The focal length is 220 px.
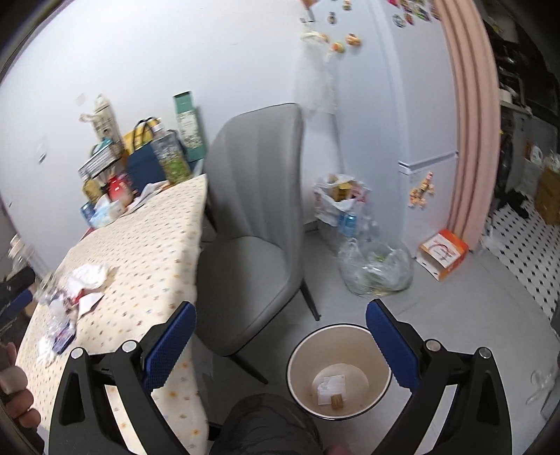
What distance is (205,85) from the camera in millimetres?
821

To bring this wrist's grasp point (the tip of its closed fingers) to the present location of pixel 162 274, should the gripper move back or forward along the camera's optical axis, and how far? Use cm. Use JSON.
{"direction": "forward", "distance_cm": 16.6}

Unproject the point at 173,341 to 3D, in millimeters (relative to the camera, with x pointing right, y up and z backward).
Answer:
(-47, -45, -78)

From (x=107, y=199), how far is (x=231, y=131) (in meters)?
0.53

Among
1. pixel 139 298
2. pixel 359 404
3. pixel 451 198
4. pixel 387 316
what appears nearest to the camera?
pixel 387 316

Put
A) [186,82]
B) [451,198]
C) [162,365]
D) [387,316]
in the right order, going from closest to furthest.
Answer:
[162,365], [387,316], [186,82], [451,198]

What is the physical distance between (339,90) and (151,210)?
0.98 m

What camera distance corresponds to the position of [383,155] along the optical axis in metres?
0.82

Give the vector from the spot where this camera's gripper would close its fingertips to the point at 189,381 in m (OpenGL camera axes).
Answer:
(-0.108, -0.131, -0.069)

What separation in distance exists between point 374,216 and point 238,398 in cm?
113.3

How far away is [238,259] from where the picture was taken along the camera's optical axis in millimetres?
759

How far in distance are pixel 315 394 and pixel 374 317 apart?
24.96 inches

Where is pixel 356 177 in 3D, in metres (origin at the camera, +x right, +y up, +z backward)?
(0.428, 0.354, -1.126)

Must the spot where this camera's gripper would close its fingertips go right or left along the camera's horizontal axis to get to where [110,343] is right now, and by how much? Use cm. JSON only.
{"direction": "left", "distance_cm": 23.3}

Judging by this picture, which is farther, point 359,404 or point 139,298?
point 359,404

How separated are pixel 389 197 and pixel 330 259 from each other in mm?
511

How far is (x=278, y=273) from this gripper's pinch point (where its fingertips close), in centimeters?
53.9

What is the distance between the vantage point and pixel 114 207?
60.9 centimetres

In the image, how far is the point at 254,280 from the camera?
2.175ft

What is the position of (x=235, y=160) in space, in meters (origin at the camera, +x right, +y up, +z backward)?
(-0.161, 0.288, -0.728)

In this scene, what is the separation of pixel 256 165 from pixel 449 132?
91.1cm

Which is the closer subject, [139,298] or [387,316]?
[387,316]

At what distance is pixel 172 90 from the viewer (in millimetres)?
782

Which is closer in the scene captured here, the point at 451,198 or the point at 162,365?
the point at 162,365

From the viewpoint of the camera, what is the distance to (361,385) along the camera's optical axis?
0.52m

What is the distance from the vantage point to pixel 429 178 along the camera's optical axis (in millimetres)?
768

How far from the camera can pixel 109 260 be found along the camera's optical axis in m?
0.39
